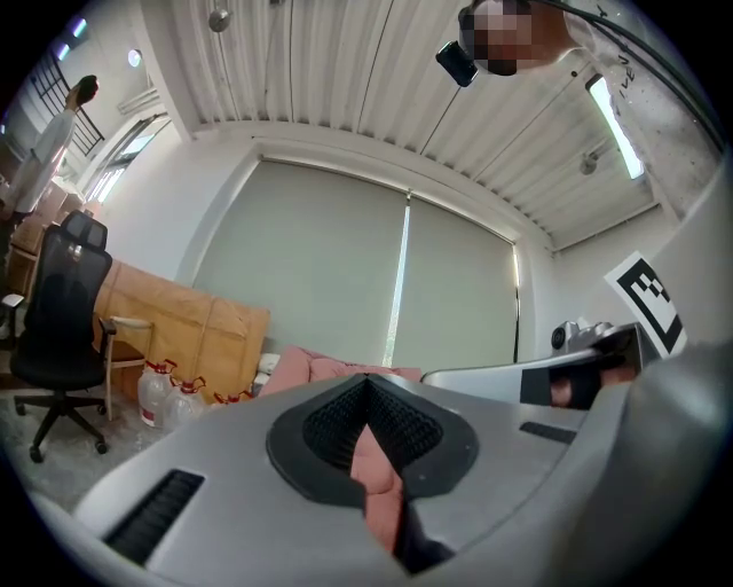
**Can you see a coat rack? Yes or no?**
no

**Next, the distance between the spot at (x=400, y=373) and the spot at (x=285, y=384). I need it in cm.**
47

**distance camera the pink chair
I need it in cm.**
64

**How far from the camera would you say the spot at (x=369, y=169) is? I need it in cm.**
157

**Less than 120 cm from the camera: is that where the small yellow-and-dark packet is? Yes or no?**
small yellow-and-dark packet not visible

